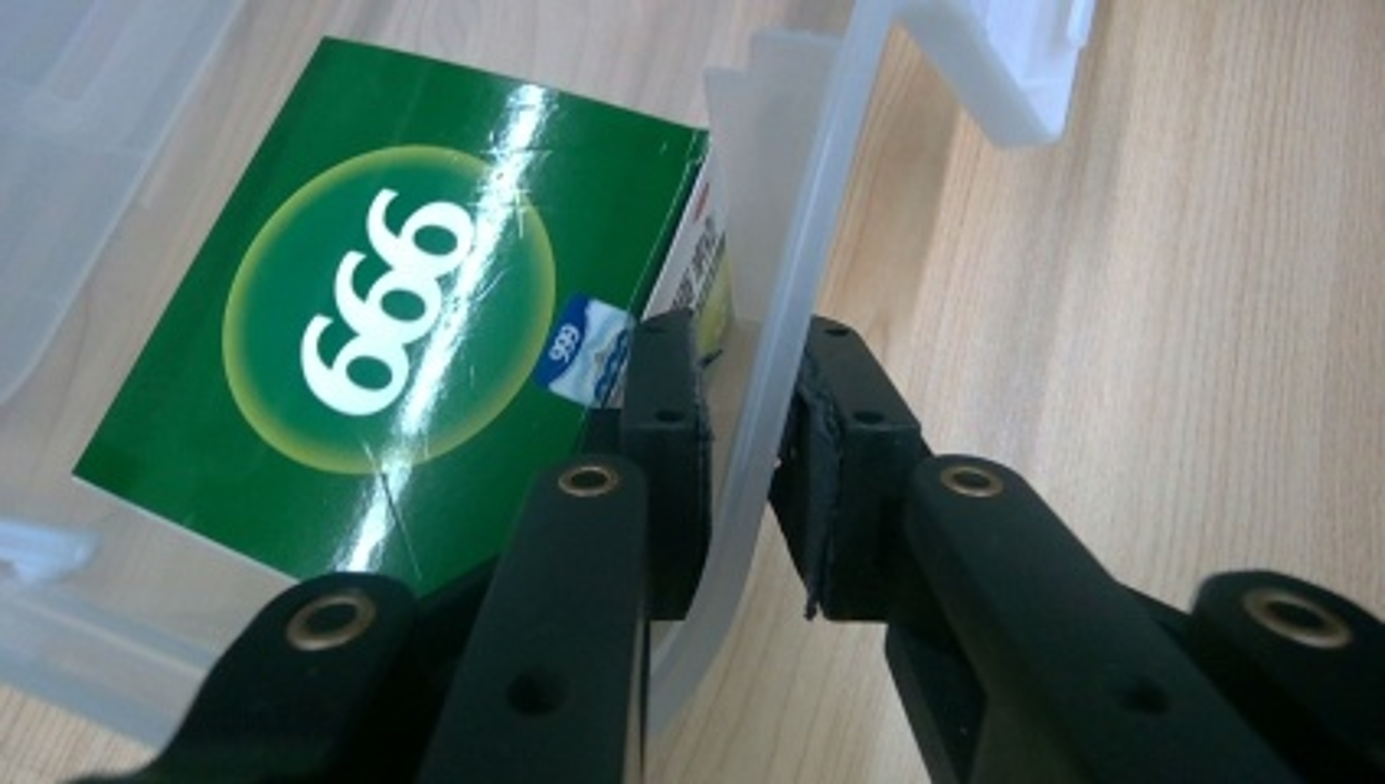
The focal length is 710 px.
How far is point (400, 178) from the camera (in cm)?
11.2
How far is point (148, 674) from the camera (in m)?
0.171
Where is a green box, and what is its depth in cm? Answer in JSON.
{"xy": [383, 357], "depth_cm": 10.4}
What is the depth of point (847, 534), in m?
0.080
